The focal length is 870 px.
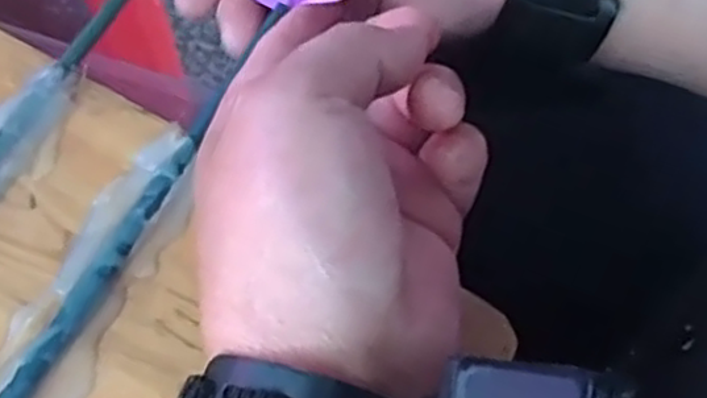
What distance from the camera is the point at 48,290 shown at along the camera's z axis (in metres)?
0.242

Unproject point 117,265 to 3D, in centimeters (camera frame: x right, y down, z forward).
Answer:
(-6.8, 1.9, 24.4)

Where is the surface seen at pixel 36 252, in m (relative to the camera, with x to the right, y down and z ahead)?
(-0.094, 0.016, 0.248)

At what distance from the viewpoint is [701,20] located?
291mm

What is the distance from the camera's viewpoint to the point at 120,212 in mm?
251

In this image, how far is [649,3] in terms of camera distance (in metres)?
0.290

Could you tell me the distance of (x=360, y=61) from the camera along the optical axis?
0.212 metres

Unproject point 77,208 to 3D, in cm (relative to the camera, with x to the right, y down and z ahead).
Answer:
(-8.4, 0.3, 25.5)

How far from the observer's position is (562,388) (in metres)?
0.156

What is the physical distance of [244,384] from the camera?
0.570ft

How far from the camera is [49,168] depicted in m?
0.261

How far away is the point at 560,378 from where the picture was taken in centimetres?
15.7
